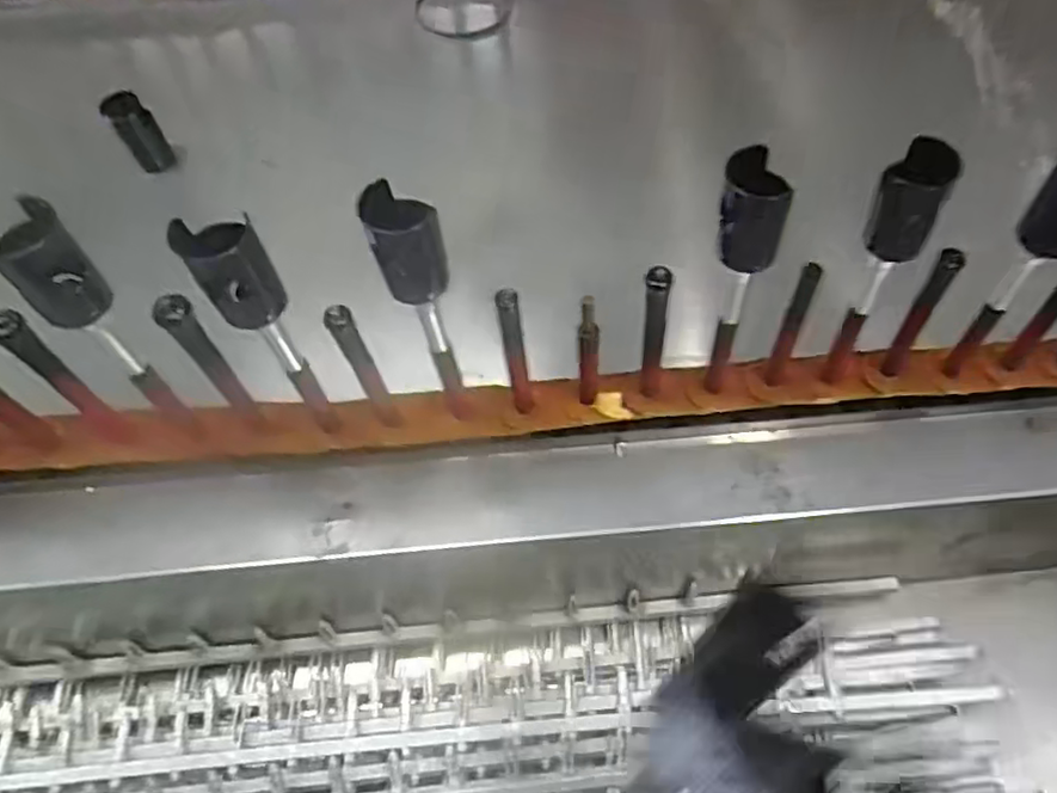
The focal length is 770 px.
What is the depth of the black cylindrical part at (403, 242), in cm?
45.3
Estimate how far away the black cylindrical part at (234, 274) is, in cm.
44.4
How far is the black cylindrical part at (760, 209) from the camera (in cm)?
47.4
